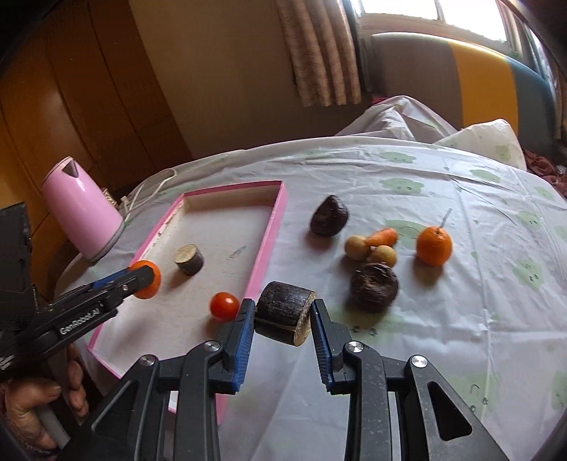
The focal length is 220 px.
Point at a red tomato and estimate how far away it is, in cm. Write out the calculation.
Location: (225, 304)
Endpoints: (218, 318), (229, 293)
Size in pixels = sqrt((229 - 218)^2 + (318 - 293)^2) = 27 px
Actual size: about 2.4 cm
Distance = focal length * actual size / size in pixels = 220 * 2.4 / 27 = 19.6 cm
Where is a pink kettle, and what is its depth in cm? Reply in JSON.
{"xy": [99, 218], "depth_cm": 35.0}
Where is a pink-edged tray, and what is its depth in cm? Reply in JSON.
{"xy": [233, 223], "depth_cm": 30.1}
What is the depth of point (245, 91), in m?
1.089
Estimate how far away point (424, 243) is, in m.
0.177
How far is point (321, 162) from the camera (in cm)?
36.4
